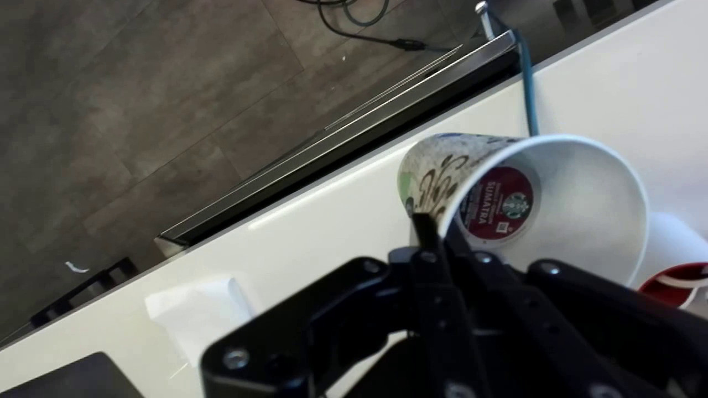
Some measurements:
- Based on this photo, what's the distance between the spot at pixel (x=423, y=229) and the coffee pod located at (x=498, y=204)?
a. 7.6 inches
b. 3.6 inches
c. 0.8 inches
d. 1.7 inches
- b
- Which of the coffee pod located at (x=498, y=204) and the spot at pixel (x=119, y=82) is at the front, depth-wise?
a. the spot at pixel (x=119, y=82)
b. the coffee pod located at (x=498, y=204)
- b
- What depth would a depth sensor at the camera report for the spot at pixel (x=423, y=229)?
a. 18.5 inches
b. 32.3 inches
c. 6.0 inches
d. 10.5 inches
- c
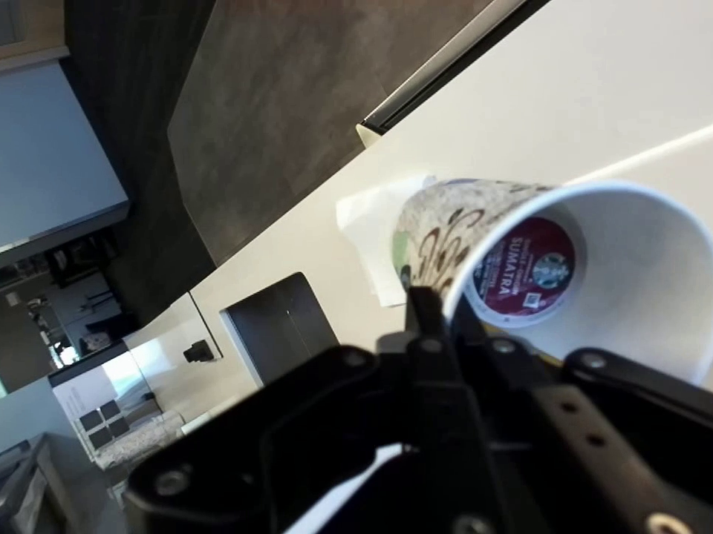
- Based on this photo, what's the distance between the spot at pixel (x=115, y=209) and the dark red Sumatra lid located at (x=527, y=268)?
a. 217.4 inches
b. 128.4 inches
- a
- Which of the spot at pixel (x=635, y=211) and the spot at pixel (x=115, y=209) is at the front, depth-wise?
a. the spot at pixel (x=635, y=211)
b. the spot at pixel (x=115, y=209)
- a
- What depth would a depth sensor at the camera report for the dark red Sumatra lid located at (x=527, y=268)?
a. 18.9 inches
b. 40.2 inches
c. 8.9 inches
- c
